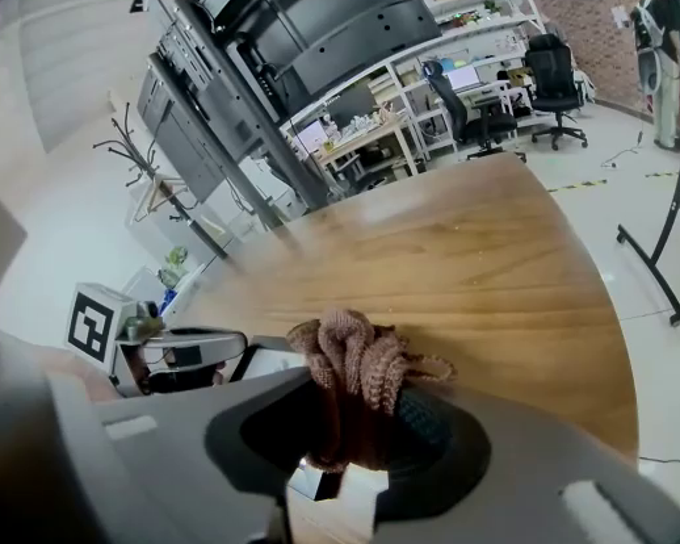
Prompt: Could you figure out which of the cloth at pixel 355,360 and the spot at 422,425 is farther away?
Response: cloth at pixel 355,360

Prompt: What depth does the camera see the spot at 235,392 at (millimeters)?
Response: 64

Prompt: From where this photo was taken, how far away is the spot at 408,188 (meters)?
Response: 0.326

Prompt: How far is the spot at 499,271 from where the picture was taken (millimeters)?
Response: 135

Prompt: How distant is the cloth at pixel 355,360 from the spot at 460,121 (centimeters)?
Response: 211.7

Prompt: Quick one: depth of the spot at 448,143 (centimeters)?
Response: 217.1

